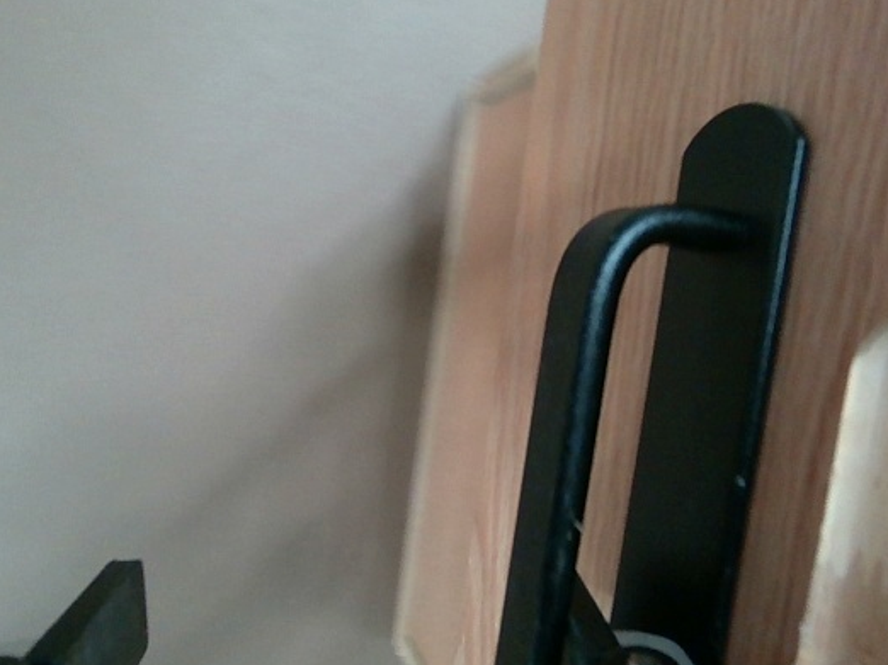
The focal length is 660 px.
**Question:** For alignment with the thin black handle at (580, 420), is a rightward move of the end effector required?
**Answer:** Yes.

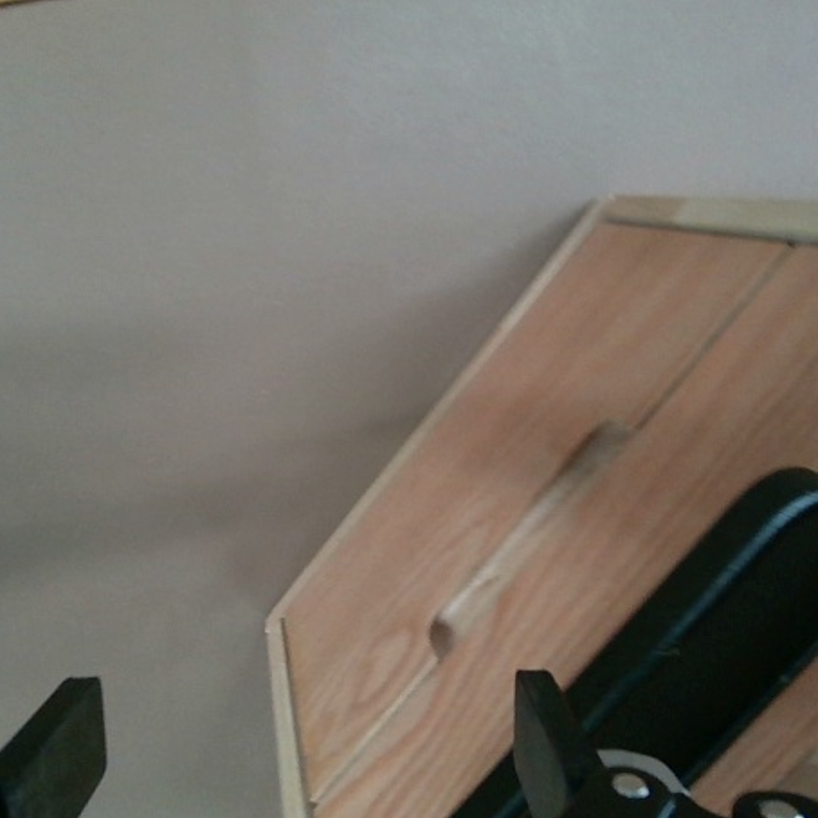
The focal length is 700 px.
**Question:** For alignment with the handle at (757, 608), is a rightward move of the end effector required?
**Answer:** Yes.

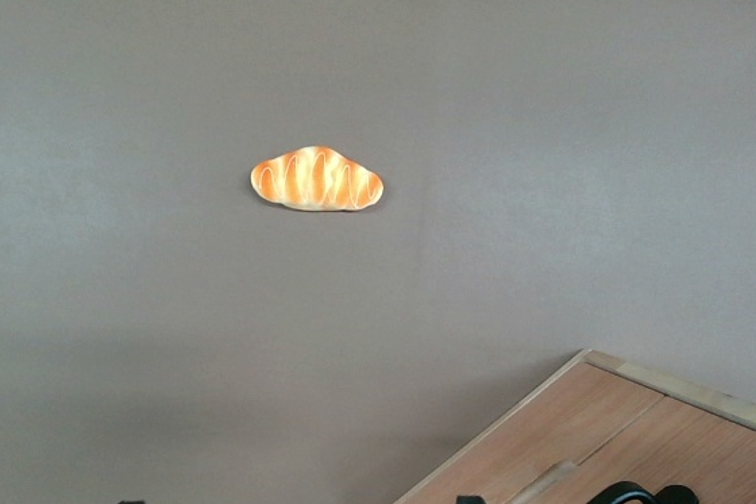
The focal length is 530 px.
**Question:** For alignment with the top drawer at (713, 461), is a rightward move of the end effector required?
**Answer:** Yes.

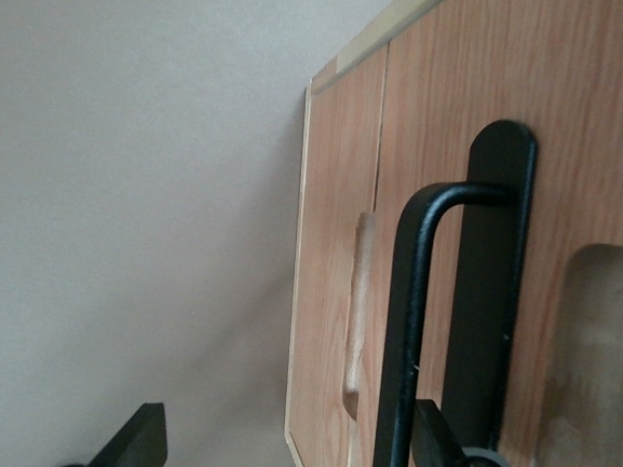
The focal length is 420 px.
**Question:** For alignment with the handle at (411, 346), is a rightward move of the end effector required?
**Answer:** Yes.

